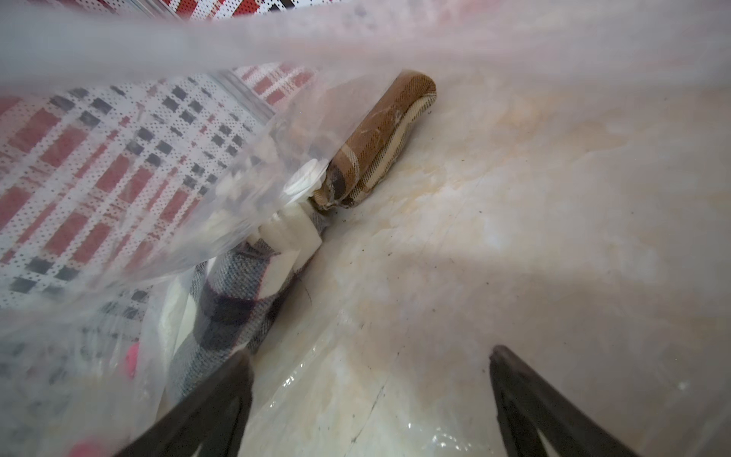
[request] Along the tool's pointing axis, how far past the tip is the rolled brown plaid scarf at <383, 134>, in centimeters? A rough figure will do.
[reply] 19
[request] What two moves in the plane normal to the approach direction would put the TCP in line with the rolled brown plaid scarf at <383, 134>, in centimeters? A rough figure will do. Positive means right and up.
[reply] (+1, +5)
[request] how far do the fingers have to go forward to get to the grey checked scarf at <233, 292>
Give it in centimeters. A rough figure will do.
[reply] 10
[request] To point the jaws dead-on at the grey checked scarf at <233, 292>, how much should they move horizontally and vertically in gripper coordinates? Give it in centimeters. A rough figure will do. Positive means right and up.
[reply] (-11, -5)
